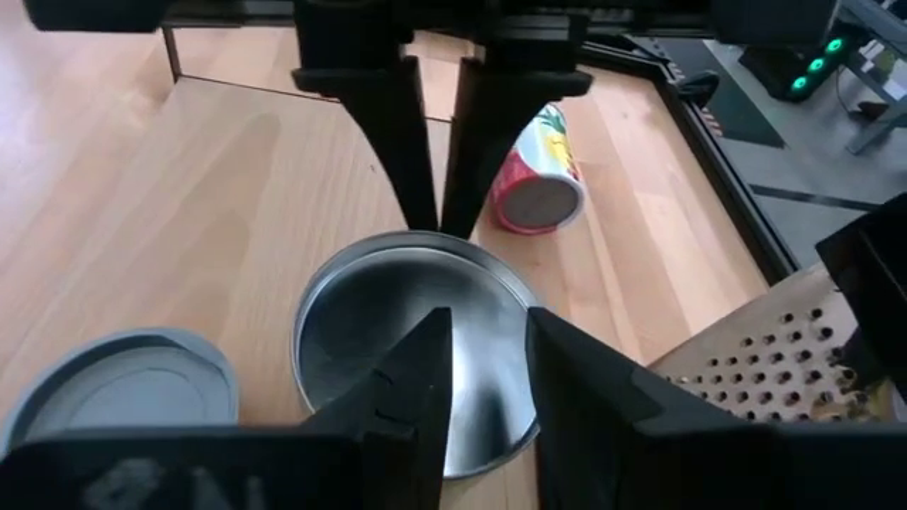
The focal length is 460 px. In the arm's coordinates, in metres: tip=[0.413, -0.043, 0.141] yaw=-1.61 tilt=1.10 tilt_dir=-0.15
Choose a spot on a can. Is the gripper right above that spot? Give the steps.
Can: pixel (536, 186)
Where the gripper would land: (473, 372)
Gap right in the picture ≈ 0.070 m
Gap up in the picture ≈ 0.184 m
Picture right, in the arm's axes = (cos(yaw), sin(yaw)) = (cos(-1.61), sin(-1.61)) = (-0.039, -0.999)
Picture up, in the arm's axes = (-sin(yaw), cos(yaw)) = (0.999, -0.039)
Move = gap right · picture right + gap up · picture up = 0.070 · (-0.039, -0.999) + 0.184 · (0.999, -0.039) = (0.181, -0.077) m
Target = tip + move = (0.413, -0.043) + (0.181, -0.077) = (0.594, -0.120) m
Distance to move = √(0.181² + (-0.077)²) = 0.197 m
Lined up (within 0.02 m)? 0.197 ≥ 0.02, so no
